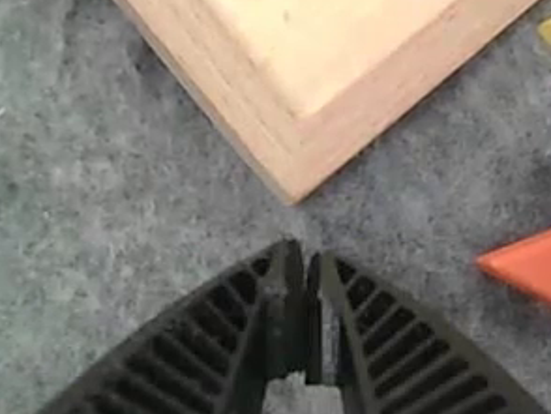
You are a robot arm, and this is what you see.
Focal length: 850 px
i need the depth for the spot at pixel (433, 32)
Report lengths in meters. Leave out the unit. 0.154
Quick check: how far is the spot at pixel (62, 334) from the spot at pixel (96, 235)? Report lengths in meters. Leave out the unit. 0.017
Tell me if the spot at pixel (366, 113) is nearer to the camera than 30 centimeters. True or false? true
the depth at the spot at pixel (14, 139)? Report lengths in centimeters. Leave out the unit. 14.6
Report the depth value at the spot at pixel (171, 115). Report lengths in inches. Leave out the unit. 6.0
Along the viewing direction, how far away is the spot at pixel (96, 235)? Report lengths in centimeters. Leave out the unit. 14.8
